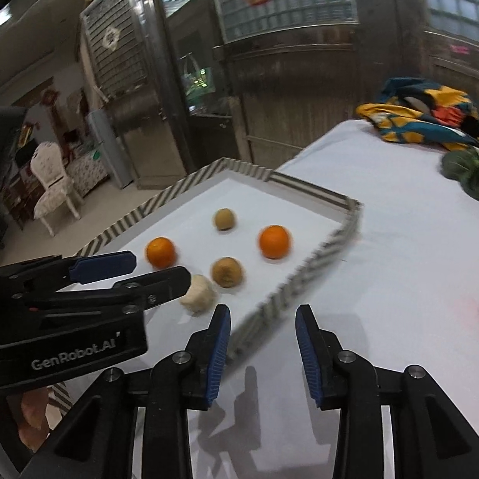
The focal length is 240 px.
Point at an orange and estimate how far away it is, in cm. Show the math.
Position in the image: (275, 238)
Edges: (275, 225), (275, 259)
Span in pixels = 259 − 225 = 34 px
Real span ≈ 3.2 cm
Depth = focal length × real span / span in pixels = 240 × 3.2 / 34 = 22.6 cm
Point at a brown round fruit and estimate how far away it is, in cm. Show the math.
Position in the image: (226, 271)
Edges: (211, 277), (241, 268)
Span in pixels = √((241 − 211)² + (277 − 268)²) = 31 px
Real span ≈ 2.7 cm
Depth = focal length × real span / span in pixels = 240 × 2.7 / 31 = 20.9 cm
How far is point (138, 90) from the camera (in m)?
1.374
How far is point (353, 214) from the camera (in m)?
0.207
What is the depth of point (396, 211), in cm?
25.4
